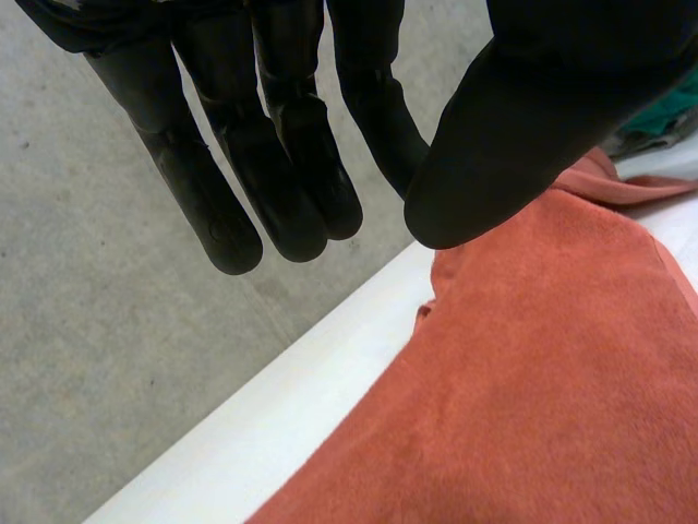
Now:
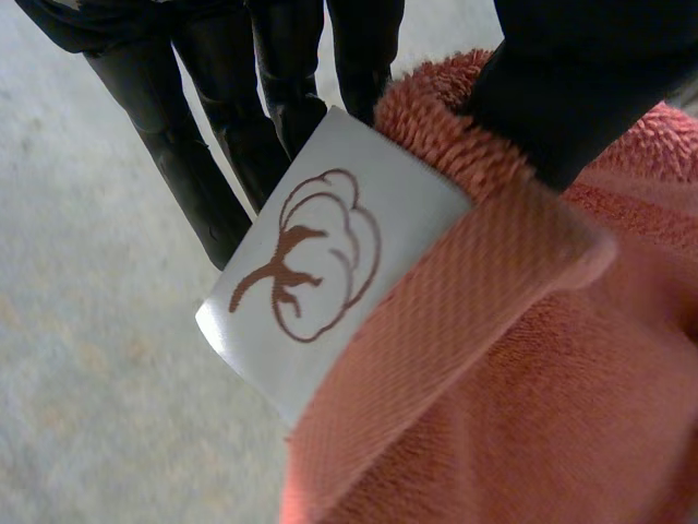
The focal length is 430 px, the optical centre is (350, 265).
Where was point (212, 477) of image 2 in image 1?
[65, 377]
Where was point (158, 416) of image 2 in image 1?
[6, 310]
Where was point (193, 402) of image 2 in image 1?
[50, 299]
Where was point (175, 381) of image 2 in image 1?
[29, 275]
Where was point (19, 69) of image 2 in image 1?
out of view
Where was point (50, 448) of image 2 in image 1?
out of view
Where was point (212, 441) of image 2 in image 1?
[68, 341]
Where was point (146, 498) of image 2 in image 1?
out of view
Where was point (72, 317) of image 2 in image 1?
out of view
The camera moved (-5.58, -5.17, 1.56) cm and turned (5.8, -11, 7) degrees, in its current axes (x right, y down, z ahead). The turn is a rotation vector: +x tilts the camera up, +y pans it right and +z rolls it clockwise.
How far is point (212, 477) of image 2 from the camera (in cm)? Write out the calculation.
In image 1: (65, 377)
Lens distortion: small
With the camera's turn undone = (65, 377) rotated by (-5.8, 11, -7) degrees = (181, 439)
Shift in y = 439 − 477 = -38 px
Pixels from centre = 439 − 265 = 174 px
Depth = (focal length × move down − pixels from centre × move ahead) ÷ shift = (430 × (-5.17) − 174 × 1.56) ÷ (-38) = (-2223.1 − 271.44) ÷ (-38) = -2494.54 ÷ (-38) = 65.6 cm
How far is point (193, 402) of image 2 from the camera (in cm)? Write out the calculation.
In image 1: (50, 299)
Lens distortion: small
With the camera's turn undone = (50, 299) rotated by (-5.8, 11, -7) degrees = (164, 366)
Shift in y = 366 − 402 = -36 px
Pixels from centre = 366 − 265 = 101 px
Depth = (focal length × move down − pixels from centre × move ahead) ÷ shift = (430 × (-5.17) − 101 × 1.56) ÷ (-36) = (-2223.1 − 157.56) ÷ (-36) = -2380.66 ÷ (-36) = 66.1 cm
